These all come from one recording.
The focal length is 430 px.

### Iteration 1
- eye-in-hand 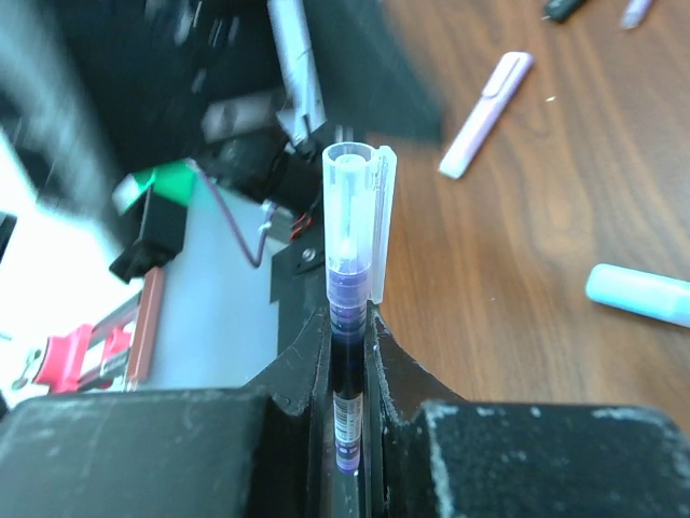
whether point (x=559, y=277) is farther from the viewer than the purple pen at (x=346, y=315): yes
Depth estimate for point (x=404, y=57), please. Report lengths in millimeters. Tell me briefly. About 112 mm.
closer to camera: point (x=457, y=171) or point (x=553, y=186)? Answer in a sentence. Point (x=553, y=186) is closest.
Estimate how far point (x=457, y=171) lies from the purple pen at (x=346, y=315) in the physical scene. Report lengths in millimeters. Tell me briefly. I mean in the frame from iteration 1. Around 293 mm, point to point.

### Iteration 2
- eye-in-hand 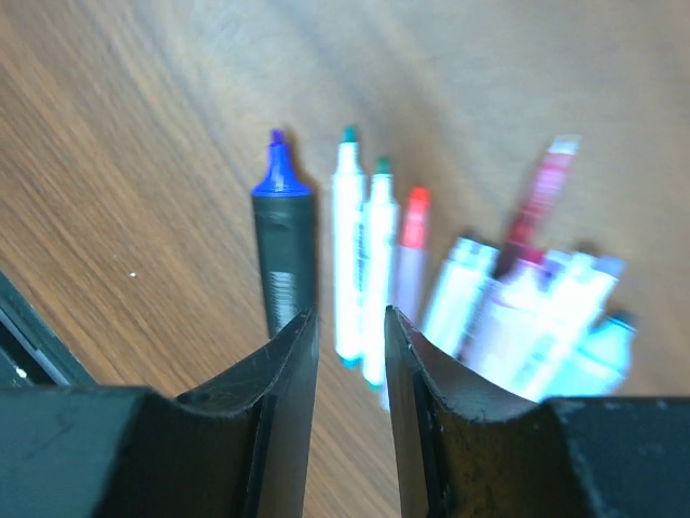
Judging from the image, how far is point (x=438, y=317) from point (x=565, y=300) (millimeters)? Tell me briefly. 54 mm
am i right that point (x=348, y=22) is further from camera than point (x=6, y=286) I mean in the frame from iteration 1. no
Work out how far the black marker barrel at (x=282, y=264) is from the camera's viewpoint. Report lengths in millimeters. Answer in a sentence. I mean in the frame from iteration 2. Its depth is about 190 mm.
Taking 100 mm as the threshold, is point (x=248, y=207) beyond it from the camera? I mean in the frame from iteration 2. yes
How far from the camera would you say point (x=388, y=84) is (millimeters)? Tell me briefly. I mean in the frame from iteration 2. 173 mm.
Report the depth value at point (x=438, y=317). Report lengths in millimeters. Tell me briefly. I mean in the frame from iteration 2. Estimated at 193 mm.
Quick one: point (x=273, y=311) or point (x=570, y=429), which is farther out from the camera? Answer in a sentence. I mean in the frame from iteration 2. Point (x=273, y=311) is the farther one.
